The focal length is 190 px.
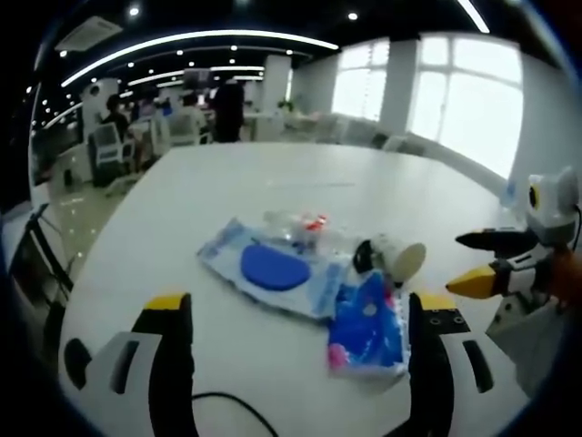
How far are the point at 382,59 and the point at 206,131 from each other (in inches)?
126.80

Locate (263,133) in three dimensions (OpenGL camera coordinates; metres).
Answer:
(-0.585, 1.305, -2.932)

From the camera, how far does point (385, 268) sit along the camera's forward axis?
26.9 centimetres

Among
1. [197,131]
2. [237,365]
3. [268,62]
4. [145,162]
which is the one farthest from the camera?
[268,62]

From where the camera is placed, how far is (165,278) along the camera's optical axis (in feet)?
0.745

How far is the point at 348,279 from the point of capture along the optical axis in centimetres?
28.0

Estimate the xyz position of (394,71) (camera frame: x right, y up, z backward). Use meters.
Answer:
(1.552, 2.314, -2.234)

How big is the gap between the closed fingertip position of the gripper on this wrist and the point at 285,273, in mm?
145

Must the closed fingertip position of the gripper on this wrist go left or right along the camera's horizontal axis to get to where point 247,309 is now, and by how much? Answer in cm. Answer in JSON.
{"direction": "left", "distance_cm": 6.2}

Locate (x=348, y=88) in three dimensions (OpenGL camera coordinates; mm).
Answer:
(1073, 2692, -3457)

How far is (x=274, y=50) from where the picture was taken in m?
3.797

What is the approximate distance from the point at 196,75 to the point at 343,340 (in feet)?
11.396

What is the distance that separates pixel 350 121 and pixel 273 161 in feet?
6.515

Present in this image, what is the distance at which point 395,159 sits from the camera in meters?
1.119

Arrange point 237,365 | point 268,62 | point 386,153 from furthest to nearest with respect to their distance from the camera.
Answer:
point 268,62
point 386,153
point 237,365

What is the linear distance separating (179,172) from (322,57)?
5.472 metres

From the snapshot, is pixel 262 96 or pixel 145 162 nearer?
pixel 145 162

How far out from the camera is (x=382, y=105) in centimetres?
269.9

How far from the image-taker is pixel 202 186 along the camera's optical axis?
0.492 meters

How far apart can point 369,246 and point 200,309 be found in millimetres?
278

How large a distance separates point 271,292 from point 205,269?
0.362ft

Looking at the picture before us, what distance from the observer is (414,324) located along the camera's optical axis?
7.8 cm

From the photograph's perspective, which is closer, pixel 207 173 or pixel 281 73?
pixel 207 173

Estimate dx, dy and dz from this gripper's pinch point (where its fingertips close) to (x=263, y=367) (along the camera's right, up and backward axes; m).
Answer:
(-0.035, -0.113, -0.030)

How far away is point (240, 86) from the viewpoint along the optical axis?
2.077 meters

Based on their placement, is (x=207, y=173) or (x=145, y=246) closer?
(x=145, y=246)

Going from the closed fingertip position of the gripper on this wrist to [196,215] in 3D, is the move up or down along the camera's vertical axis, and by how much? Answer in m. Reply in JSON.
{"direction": "up", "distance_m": 0.047}
